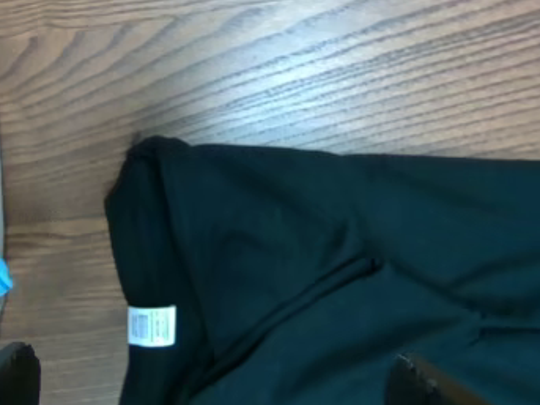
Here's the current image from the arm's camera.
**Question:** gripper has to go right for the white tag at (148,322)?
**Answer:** No.

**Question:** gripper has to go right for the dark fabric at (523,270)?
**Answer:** Yes.

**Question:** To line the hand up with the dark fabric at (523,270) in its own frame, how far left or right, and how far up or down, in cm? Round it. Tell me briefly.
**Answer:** It's 21 cm to the right and 13 cm down.

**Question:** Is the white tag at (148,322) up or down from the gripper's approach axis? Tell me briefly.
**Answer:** Shift down.

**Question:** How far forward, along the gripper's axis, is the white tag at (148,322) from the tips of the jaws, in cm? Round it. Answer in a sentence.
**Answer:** The fingertips would draw even with the white tag at (148,322) after a forward move of 20 cm.

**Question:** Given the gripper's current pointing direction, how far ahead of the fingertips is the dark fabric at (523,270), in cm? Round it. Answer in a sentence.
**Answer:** Along where the gripper points, the separation between its tips and the dark fabric at (523,270) is 22 cm.

